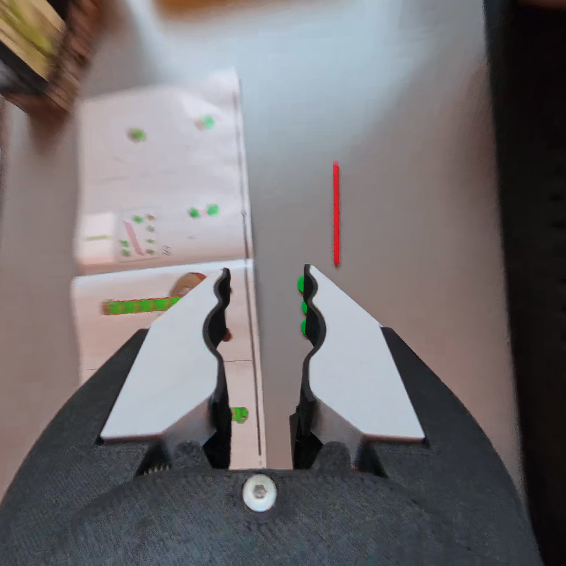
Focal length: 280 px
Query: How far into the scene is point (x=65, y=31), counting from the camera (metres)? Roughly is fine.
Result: 0.29 metres
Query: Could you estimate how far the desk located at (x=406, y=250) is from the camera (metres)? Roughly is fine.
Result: 0.26 metres
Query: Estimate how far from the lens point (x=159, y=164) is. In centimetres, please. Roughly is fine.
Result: 29 centimetres
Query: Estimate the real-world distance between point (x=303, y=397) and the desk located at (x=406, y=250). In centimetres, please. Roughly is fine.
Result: 22 centimetres
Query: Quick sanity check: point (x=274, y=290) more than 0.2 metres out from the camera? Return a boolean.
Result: true
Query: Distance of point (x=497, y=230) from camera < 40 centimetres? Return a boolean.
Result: true
